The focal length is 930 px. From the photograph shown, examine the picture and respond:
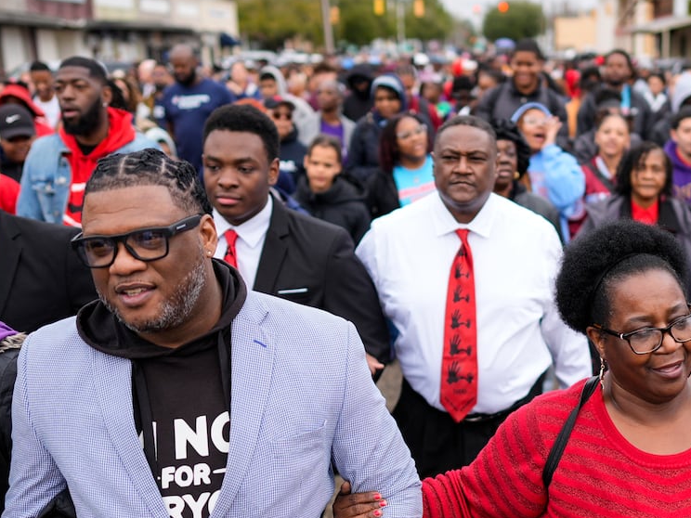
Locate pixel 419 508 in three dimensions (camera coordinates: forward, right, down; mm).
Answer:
(2184, 174, 596)

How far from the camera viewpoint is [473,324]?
134 inches

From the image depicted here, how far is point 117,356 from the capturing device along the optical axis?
2082 millimetres

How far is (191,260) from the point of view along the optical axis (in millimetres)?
2103

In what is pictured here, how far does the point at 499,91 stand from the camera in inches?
334

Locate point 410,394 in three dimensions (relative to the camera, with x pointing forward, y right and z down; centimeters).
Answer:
(367, 26, 54)

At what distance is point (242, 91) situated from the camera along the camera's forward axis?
1340 cm

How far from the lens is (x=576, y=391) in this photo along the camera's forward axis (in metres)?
2.23

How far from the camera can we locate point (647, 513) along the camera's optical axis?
192 centimetres

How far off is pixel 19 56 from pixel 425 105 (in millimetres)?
34358

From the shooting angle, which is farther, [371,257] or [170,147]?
[170,147]

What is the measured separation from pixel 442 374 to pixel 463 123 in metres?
1.06

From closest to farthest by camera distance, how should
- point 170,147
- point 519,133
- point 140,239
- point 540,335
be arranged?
1. point 140,239
2. point 540,335
3. point 519,133
4. point 170,147

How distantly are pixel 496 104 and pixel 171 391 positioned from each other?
6686mm

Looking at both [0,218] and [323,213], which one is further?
[323,213]

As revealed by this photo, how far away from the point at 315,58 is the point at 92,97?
118 ft

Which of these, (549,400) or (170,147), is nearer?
(549,400)

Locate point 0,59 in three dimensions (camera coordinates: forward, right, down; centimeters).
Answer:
(4188, -1383, -799)

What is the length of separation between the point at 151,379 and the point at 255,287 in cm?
149

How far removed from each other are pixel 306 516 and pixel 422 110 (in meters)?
10.7

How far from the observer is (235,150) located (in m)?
3.74

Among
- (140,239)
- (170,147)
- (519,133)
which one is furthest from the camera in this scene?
(170,147)

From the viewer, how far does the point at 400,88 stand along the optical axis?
9.51 metres
